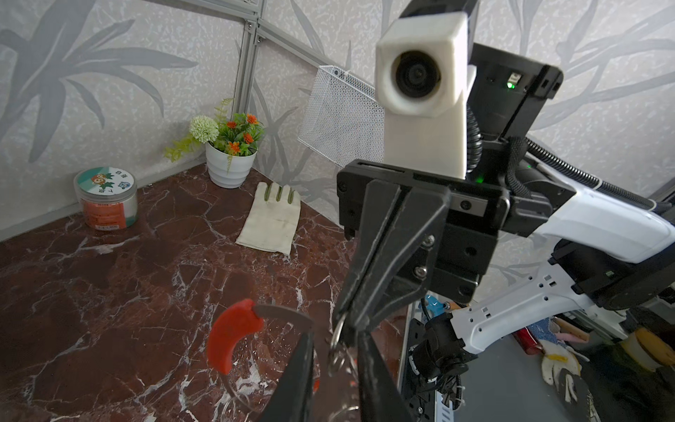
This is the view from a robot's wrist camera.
What's the overall length of the jar at (106,199)?
a) 113 mm b) 230 mm
Answer: a)
In this image, which is closer: the jar at (106,199) or the flower pot at (231,164)?
a) the jar b) the flower pot
Answer: a)
